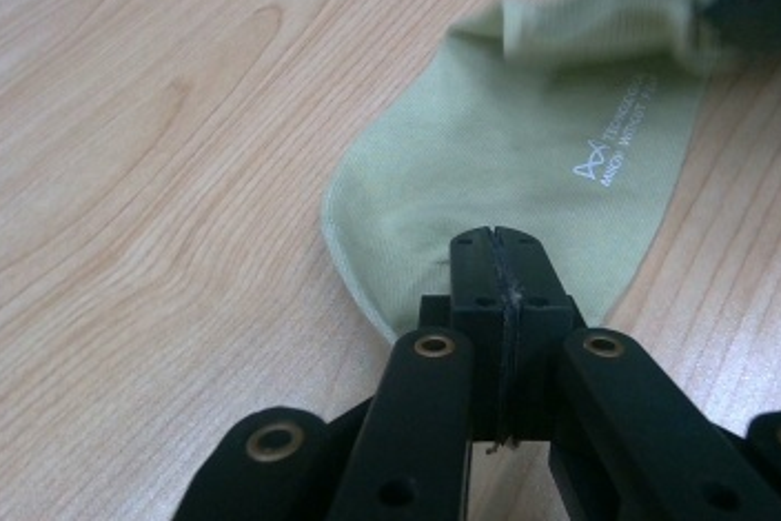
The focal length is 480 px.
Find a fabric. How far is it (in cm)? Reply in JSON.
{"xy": [529, 140], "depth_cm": 13.2}
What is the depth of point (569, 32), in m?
0.13
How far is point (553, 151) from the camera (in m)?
0.13
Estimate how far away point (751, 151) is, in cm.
12.9
